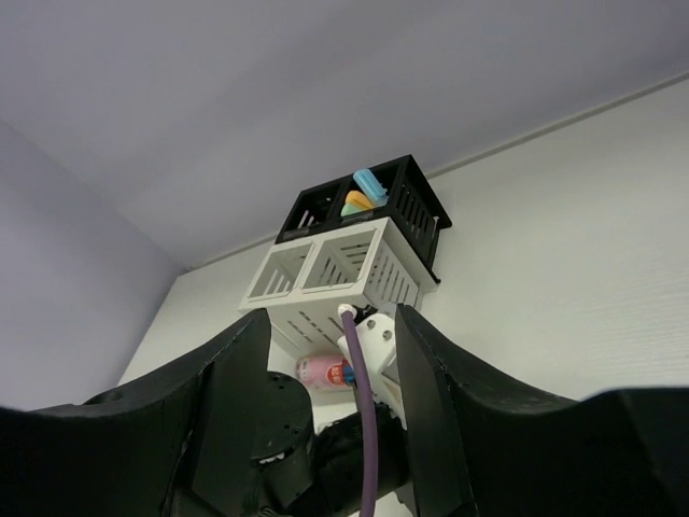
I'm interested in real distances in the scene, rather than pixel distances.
* **est. distance the point at (644, 52) to the point at (289, 17):** 48.5 centimetres
* **the point at (168, 323) range from camera:** 90.6 centimetres
* **dist the point at (123, 337) to the point at (168, 323):** 10.0 centimetres
* **the point at (202, 28)–the point at (338, 371) distance:** 54.0 centimetres
* **the point at (338, 371) compared to the point at (644, 52), nearer:** the point at (338, 371)
* **the point at (123, 337) distance from viewpoint:** 90.0 centimetres
